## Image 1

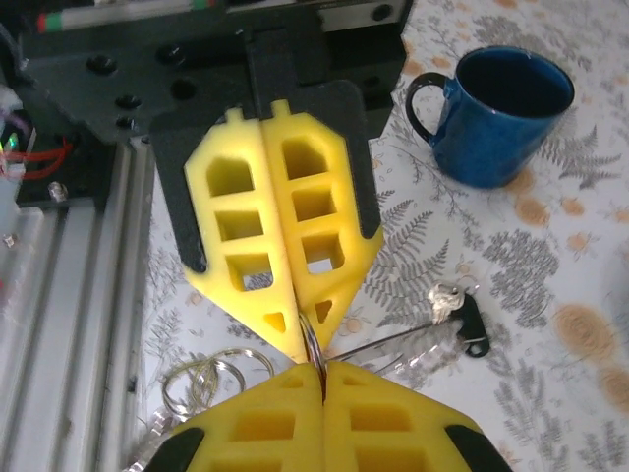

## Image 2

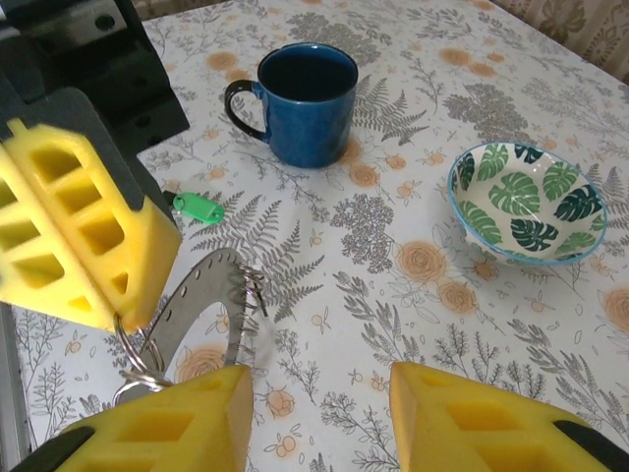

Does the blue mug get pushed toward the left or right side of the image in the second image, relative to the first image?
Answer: left
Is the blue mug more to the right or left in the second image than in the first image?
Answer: left
